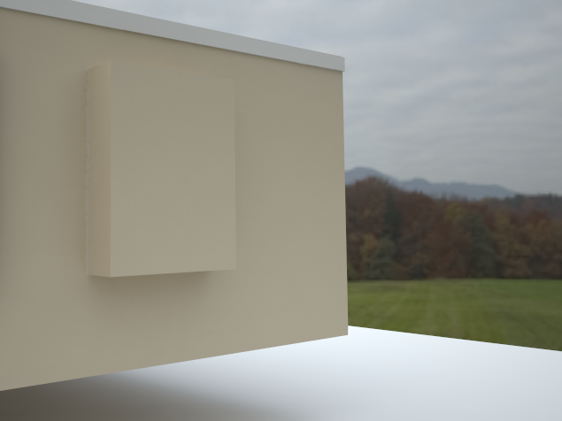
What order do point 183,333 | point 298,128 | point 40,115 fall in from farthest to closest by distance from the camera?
point 298,128
point 183,333
point 40,115

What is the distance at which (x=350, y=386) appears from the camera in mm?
8262

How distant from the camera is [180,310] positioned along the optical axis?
557 centimetres

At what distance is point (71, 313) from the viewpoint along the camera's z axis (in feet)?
16.2

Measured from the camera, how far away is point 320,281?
21.8ft

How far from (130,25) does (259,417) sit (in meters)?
3.60

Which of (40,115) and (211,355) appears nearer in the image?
(40,115)

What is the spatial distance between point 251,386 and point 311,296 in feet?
6.84

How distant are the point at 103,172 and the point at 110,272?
25.0 inches

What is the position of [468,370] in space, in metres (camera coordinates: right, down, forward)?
(2.10, 1.79, 9.16)

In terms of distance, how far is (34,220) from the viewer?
187 inches

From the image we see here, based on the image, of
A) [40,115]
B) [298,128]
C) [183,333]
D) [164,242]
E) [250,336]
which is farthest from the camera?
[298,128]

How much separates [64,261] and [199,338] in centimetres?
126

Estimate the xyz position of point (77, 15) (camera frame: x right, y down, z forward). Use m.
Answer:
(-1.33, -1.27, 4.97)

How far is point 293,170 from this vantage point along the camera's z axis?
253 inches

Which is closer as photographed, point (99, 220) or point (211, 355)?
point (99, 220)

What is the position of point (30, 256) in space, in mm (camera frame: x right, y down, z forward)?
(-1536, 287, 4741)

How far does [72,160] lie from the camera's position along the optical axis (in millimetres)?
4956

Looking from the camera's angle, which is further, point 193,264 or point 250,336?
point 250,336

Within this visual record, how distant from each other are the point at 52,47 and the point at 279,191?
2.22m

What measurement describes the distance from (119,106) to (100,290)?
3.97 ft

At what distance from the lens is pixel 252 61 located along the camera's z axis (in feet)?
20.1

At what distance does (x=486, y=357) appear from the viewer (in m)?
9.96
